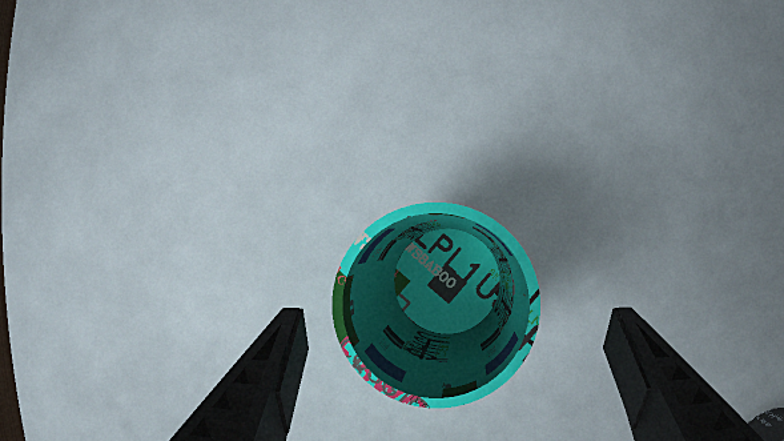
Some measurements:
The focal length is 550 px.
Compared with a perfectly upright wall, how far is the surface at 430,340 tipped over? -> 5 deg
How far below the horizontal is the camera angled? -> 82 deg
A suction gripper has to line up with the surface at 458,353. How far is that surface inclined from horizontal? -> 87 deg
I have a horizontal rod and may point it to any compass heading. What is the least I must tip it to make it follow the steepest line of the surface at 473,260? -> 0 deg
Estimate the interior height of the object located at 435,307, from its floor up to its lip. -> 0.109 metres
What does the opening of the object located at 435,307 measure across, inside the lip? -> 0.069 metres
